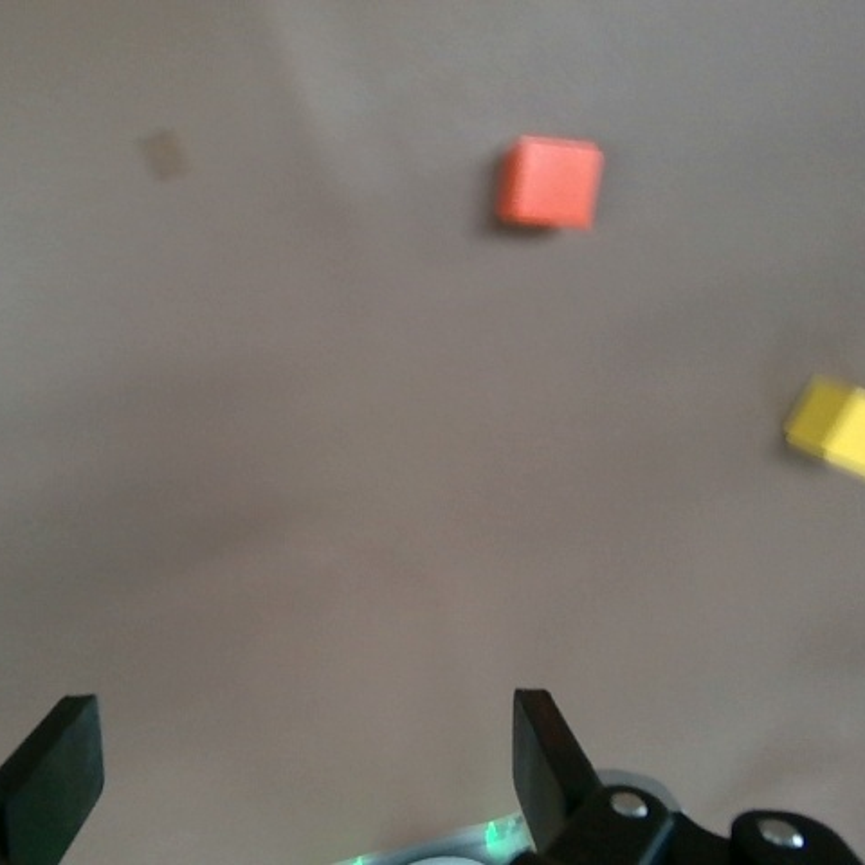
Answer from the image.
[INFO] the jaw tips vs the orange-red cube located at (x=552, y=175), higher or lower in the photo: Lower.
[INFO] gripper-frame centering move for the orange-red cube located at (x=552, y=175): Right 13.5 cm, up 20.5 cm.
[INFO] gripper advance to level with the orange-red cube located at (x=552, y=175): 29.7 cm.
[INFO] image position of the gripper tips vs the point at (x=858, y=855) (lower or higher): Higher.
